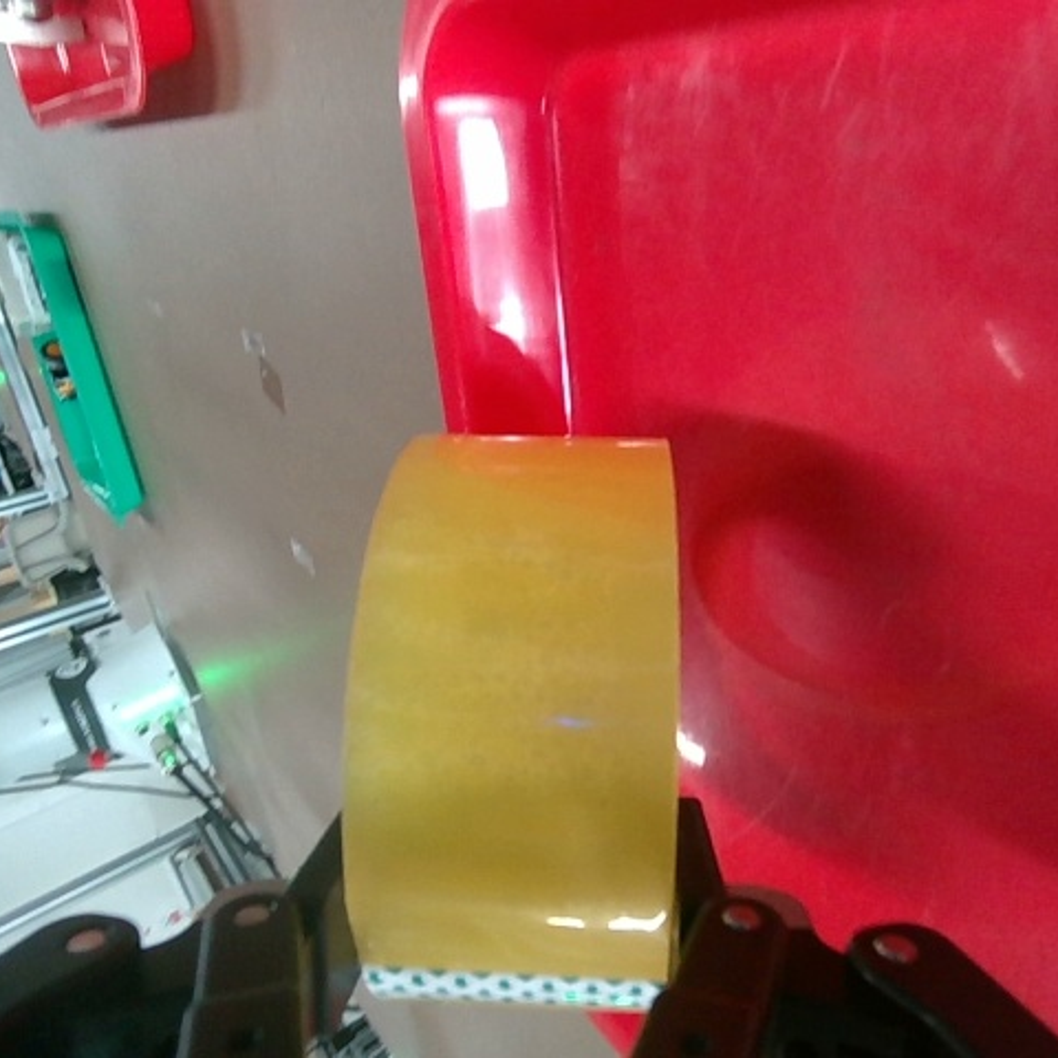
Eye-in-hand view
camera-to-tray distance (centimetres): 15.0
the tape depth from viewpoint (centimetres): 11.8
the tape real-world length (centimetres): 9.0
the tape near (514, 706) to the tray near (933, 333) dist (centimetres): 9.8
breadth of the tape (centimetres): 4.7
